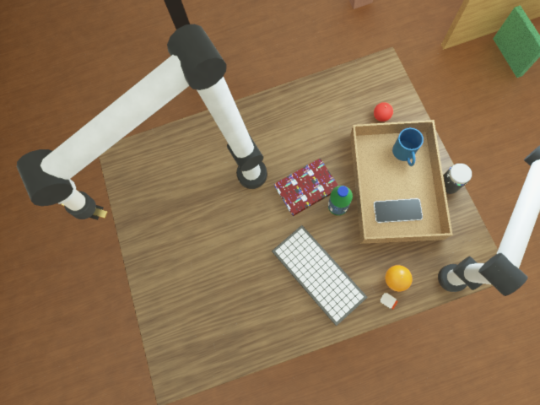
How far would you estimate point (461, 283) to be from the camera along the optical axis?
3.774 feet

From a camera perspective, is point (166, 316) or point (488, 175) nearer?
point (166, 316)

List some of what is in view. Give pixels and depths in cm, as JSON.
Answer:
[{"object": "jar", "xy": [456, 177], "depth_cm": 122.8}, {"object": "keyboard", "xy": [319, 275], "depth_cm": 126.6}, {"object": "mug", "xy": [409, 142], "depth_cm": 137.8}, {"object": "bottle", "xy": [339, 200], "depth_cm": 121.0}]

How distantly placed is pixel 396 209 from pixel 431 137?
10.51 inches

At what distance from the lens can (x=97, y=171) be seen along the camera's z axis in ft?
8.060

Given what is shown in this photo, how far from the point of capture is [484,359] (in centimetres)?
202.6

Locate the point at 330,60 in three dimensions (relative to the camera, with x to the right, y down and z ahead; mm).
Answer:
(379, -892, 2562)

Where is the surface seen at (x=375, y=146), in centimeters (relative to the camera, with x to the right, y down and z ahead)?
(35.7, -19.1, 138.8)

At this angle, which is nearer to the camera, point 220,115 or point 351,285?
point 220,115

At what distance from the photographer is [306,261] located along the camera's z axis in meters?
1.281

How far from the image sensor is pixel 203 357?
1239 millimetres

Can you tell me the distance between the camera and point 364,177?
4.460ft

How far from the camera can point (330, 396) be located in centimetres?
202.8

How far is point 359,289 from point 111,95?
2088 mm

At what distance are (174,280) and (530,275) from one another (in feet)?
6.080

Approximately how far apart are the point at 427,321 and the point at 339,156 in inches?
46.71

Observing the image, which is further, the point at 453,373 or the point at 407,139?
the point at 453,373

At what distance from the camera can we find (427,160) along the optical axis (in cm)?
136.1
